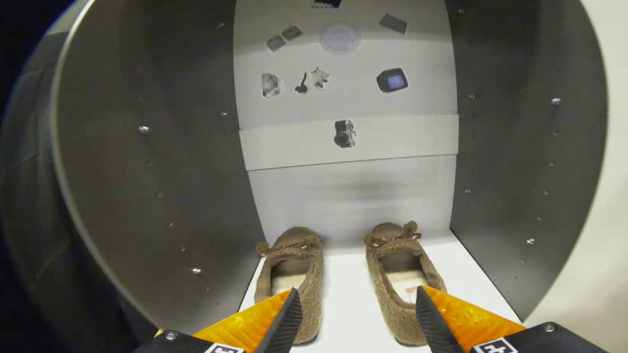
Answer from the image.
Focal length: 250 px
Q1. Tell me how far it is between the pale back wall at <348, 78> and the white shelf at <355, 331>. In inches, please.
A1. Roughly 15.0 inches

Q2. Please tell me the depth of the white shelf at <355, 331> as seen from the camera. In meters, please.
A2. Roughly 0.226 meters

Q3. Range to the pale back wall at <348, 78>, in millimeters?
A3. Roughly 339 millimeters

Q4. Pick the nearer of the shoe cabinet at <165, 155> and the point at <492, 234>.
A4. The shoe cabinet at <165, 155>

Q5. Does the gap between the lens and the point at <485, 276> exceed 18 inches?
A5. No

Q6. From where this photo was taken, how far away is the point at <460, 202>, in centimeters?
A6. Roughly 34.5 centimeters

